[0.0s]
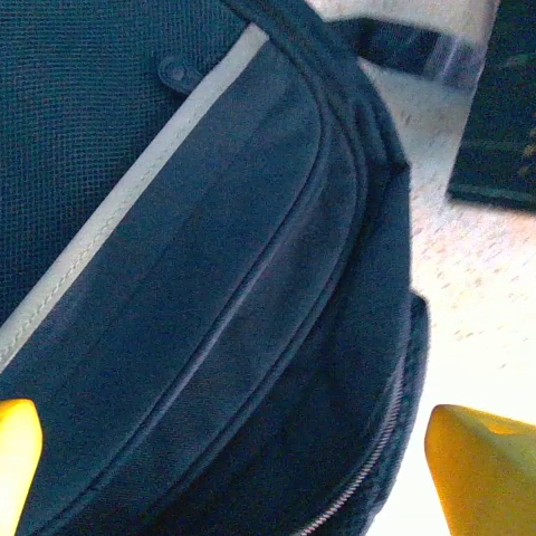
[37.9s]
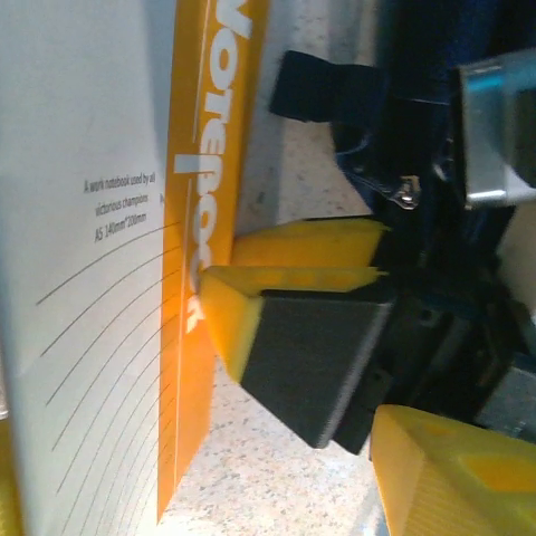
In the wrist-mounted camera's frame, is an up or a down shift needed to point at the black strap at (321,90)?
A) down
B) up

B)

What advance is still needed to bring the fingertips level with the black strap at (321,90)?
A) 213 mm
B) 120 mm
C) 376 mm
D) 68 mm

B)

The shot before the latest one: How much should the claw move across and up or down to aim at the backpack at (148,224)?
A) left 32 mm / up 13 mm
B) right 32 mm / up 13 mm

A)

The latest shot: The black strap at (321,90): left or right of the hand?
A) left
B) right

B)

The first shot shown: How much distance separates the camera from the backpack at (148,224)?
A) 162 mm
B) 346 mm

A)

